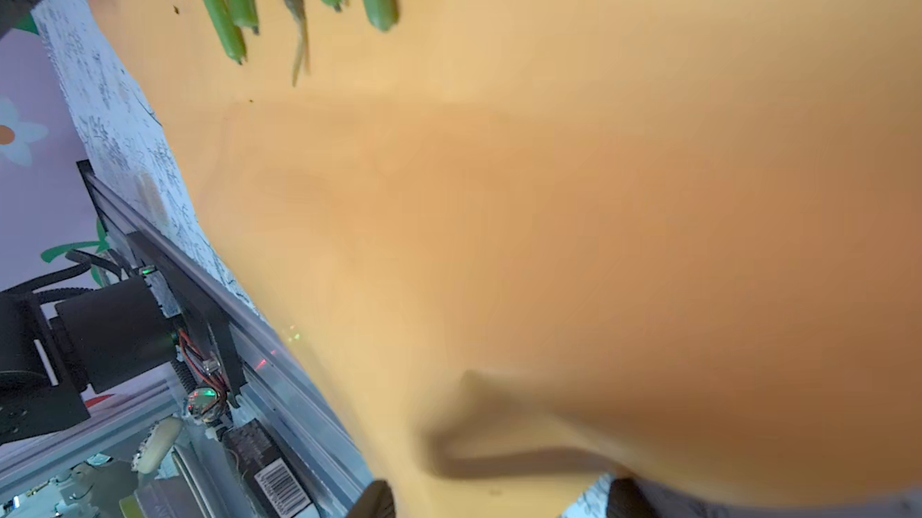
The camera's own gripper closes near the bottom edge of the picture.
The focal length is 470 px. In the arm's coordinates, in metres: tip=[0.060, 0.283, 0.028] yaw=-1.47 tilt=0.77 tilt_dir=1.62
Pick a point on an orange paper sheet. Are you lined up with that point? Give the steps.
Orange paper sheet: pixel (735, 138)
Where the gripper would land if it went straight down: (541, 464)
Offset right in the image: about 0.027 m
Offset up in the image: about 0.073 m
Image right, in the arm's axes = (cos(yaw), sin(yaw)) = (cos(-1.47), sin(-1.47)) = (0.101, -0.995)
Image up, in the arm's axes = (-sin(yaw), cos(yaw)) = (0.995, 0.101)
Move = offset right * image right + offset up * image up = 0.027 * (0.101, -0.995) + 0.073 * (0.995, 0.101) = (0.075, -0.019) m
New position = tip + move = (0.060, 0.283) + (0.075, -0.019) = (0.135, 0.264) m
Length of the move = sqrt(0.075^2 + (-0.019)^2) = 0.077 m
Lined up (within 0.02 m)? 0.077 >= 0.02, so no
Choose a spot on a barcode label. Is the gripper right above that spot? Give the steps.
Barcode label: pixel (275, 480)
Where the gripper would land if it went straight down: (541, 464)
Offset right in the image: about -0.159 m
Offset up in the image: about -0.121 m
Image right, in the arm's axes = (cos(yaw), sin(yaw)) = (cos(-1.47), sin(-1.47)) = (0.101, -0.995)
Image up, in the arm's axes = (-sin(yaw), cos(yaw)) = (0.995, 0.101)
Move = offset right * image right + offset up * image up = -0.159 * (0.101, -0.995) + (-0.121) * (0.995, 0.101) = (-0.136, 0.146) m
New position = tip + move = (0.060, 0.283) + (-0.136, 0.146) = (-0.076, 0.429) m
Length of the move = sqrt((-0.136)^2 + 0.146^2) = 0.200 m
Lined up (within 0.02 m)? 0.200 >= 0.02, so no
